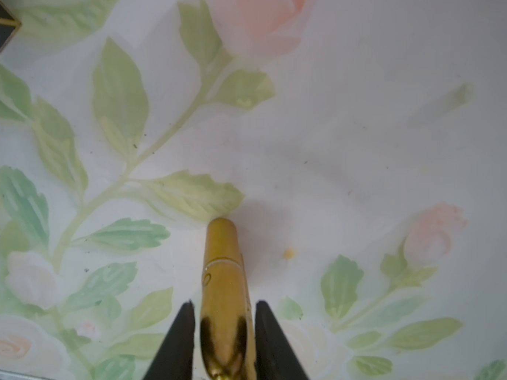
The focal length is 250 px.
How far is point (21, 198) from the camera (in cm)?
13.5
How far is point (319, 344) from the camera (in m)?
0.187
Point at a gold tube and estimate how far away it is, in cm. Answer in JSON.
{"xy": [226, 315], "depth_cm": 9.0}
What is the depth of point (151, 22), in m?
0.105
